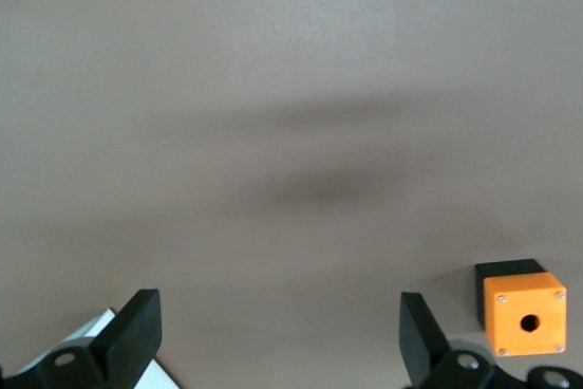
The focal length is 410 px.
<question>How far into the scene is the orange block at (525,304), counting from the camera? Give it in mm. Answer in JSON.</question>
<answer>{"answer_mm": 421}</answer>
<question>how to center the jaws on the orange block at (525,304)? left or right, up or down, how much
Give it in mm. Answer in JSON. Positive means right and down.</question>
<answer>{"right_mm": 236, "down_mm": 126}</answer>
